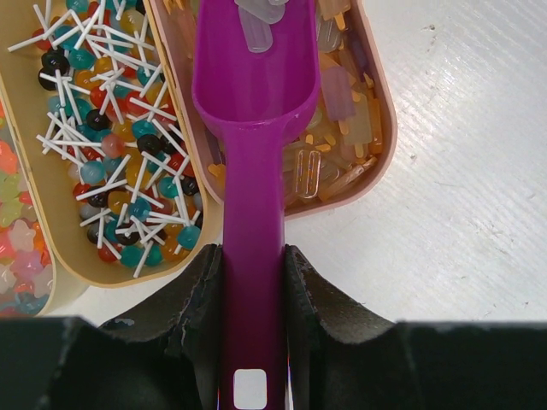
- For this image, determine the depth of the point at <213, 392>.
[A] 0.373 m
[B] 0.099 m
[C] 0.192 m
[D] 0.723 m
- [B]
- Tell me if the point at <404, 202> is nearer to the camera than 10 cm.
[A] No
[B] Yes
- [A]
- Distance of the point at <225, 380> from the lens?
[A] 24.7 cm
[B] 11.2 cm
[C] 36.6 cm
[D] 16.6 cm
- [B]
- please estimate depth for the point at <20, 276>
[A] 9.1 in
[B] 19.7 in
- [A]
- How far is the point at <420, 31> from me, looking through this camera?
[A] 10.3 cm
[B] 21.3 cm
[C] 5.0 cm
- [B]
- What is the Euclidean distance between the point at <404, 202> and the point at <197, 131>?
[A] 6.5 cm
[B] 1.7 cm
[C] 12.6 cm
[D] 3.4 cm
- [C]
